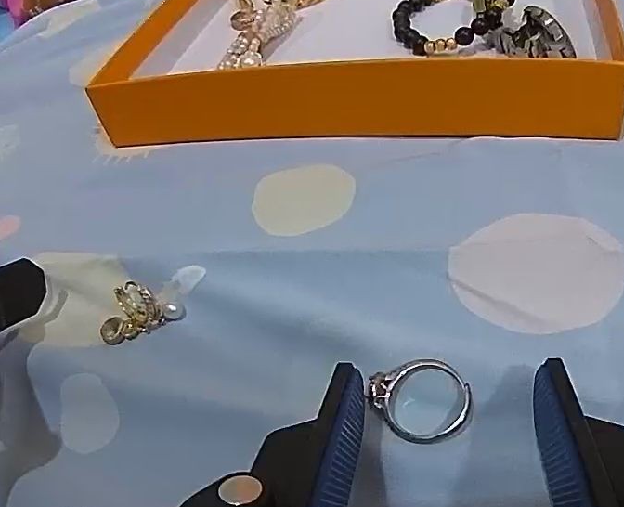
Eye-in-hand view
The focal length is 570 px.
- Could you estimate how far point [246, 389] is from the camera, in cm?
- 14.7 cm
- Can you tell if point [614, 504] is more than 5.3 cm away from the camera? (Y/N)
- Y
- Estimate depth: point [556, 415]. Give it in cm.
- 9.4 cm
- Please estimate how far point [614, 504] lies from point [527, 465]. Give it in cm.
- 4.7 cm
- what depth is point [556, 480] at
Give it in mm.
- 90 mm
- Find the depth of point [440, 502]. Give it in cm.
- 11.5 cm
